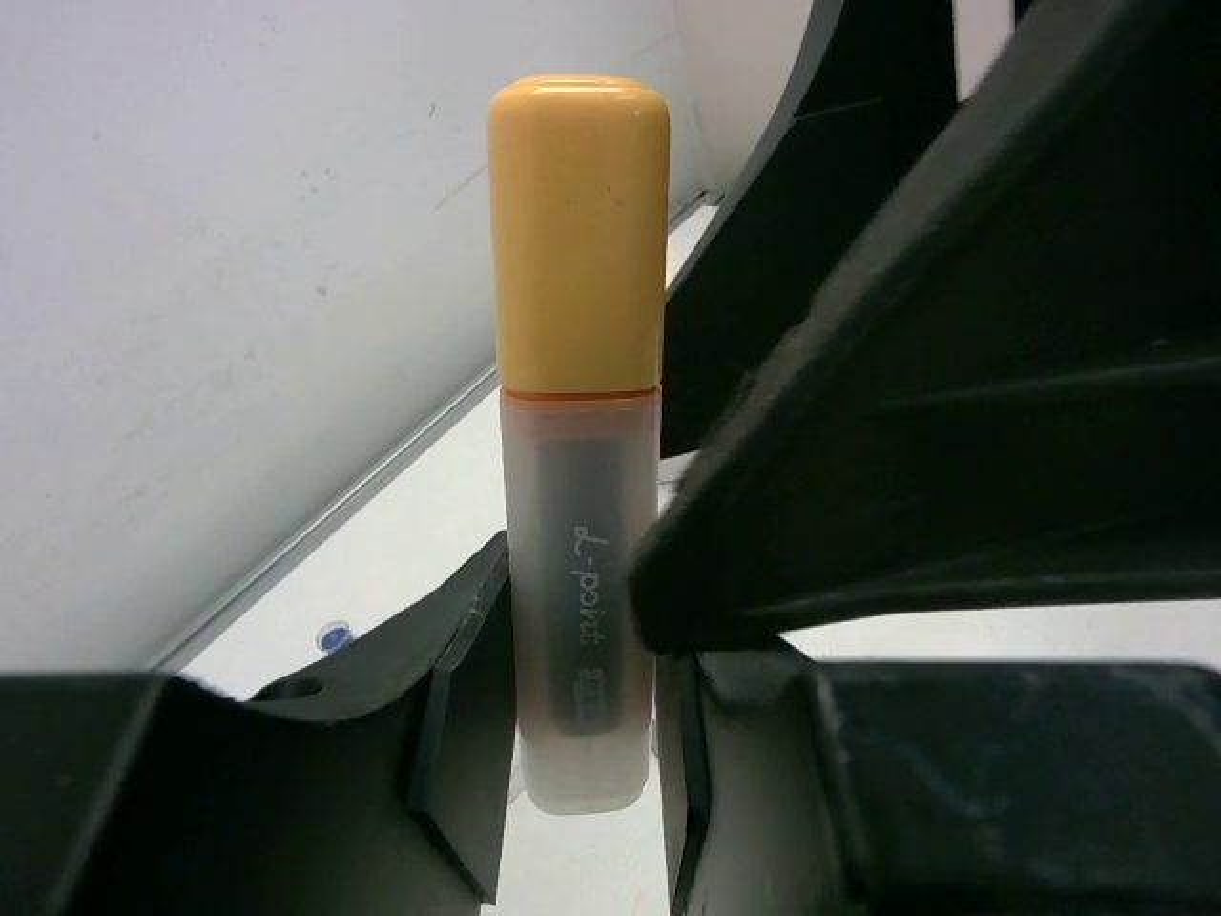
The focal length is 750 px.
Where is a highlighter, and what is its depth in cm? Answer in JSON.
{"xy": [579, 144], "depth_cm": 8.8}
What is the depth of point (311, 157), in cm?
56.6
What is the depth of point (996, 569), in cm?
7.5
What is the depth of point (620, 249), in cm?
9.3
